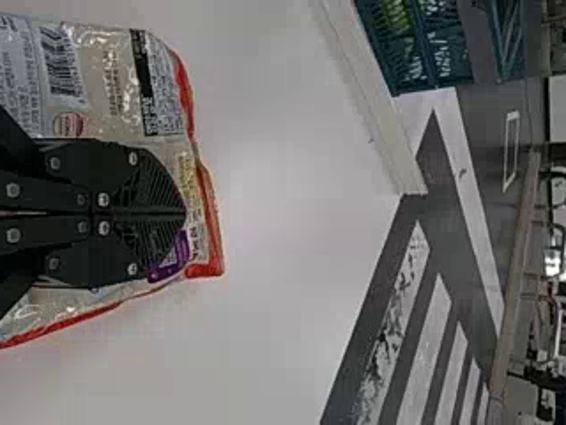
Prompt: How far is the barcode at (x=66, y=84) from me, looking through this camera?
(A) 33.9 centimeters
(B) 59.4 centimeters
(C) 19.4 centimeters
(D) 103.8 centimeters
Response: (C)

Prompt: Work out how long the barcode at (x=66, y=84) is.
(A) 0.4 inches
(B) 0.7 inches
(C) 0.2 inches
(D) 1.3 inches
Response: (D)

